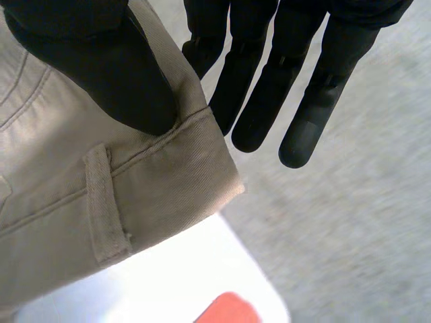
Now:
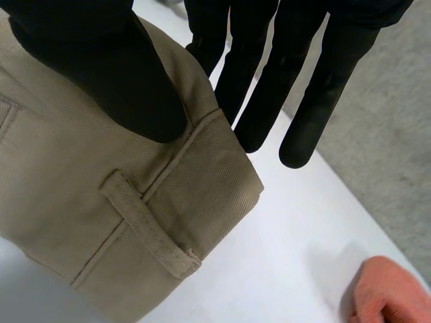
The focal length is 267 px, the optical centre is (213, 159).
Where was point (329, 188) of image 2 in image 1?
[204, 228]
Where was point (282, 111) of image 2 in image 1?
hidden
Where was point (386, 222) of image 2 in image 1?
[256, 255]
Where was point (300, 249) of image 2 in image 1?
[148, 294]
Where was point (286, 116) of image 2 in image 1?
hidden
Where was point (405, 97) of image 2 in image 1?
[267, 152]
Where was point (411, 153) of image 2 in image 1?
[272, 197]
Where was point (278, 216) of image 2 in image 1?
[132, 263]
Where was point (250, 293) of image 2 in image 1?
out of view
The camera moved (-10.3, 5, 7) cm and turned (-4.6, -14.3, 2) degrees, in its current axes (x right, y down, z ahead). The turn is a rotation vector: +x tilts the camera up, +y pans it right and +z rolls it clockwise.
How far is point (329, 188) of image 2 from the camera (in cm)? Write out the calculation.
In image 1: (204, 228)
Lens distortion: small
Without the rotation = (204, 228) rotated by (4.6, 14.3, -2) degrees = (273, 206)
Disparity in x = 273 - 329 = -56 px
Pixels from centre = 273 - 213 = 60 px
Depth = (focal length * move right - pixels from centre * move ahead) / disparity = (267 * (-10.3) - 60 * 7) / (-56) = (-2750.1 - 420) / (-56) = -3170.1 / (-56) = 56.6 cm
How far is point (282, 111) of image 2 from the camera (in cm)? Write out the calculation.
In image 1: hidden, so can't triangulate
Depth by eye ≈ 69.0 cm
